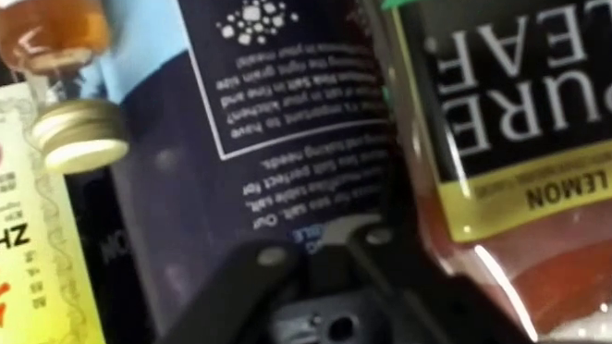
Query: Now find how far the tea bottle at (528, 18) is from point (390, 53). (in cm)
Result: Somewhere around 2.7 cm.
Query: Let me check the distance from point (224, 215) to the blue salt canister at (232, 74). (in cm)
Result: Estimated: 3.7 cm.
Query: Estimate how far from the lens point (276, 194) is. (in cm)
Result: Around 17.8 cm.
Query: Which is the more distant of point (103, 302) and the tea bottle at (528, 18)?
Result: Point (103, 302) is deeper.
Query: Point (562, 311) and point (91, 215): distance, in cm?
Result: roughly 15.4 cm
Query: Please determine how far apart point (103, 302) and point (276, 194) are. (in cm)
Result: About 7.9 cm apart.
